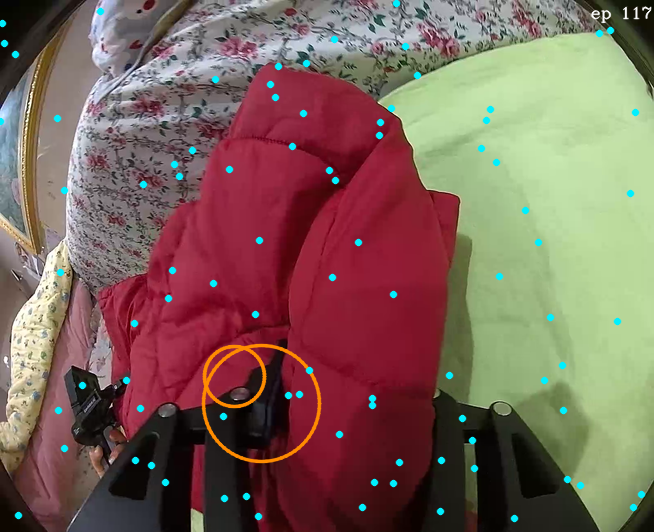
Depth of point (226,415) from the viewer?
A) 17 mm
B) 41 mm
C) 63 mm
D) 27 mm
C
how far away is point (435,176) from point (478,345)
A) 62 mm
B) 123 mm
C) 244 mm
B
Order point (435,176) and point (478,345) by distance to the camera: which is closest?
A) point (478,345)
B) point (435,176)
A
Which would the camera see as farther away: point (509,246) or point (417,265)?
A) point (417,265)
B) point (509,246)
B
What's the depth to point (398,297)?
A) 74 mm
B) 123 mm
A
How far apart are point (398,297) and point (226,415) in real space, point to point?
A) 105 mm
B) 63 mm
B
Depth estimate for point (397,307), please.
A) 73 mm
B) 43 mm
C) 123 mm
A
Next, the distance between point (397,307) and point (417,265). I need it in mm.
16 mm
